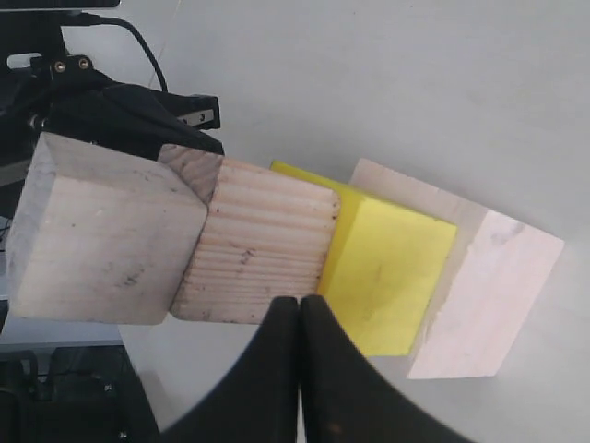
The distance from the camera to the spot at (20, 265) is 119mm.
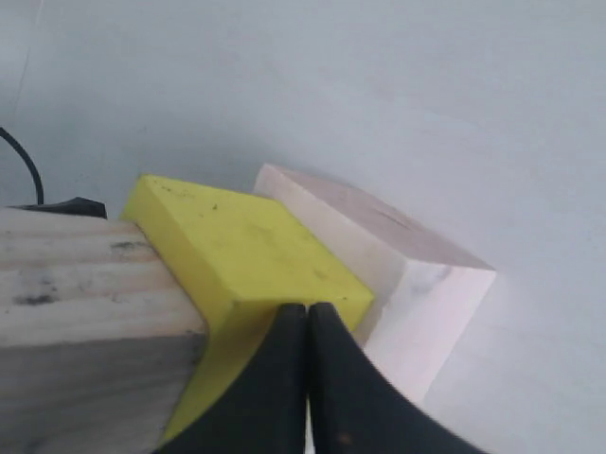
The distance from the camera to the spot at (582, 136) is 193mm.
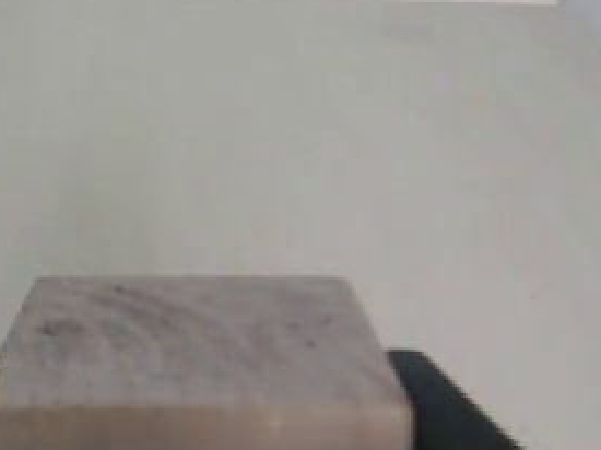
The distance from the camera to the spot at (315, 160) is 647mm.
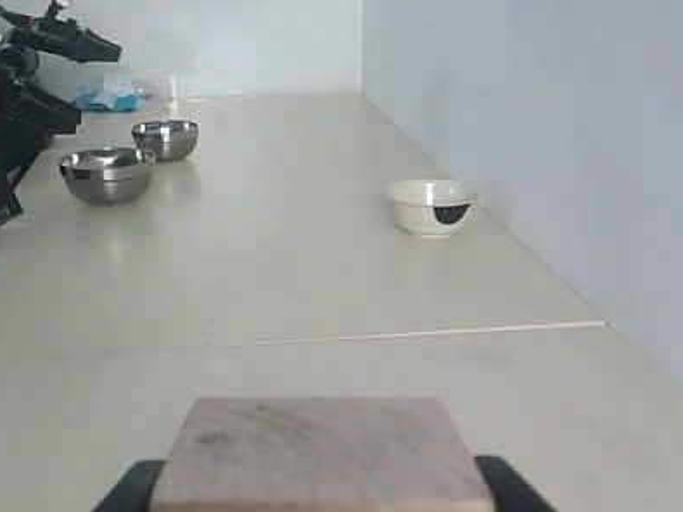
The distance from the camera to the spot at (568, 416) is 715mm.
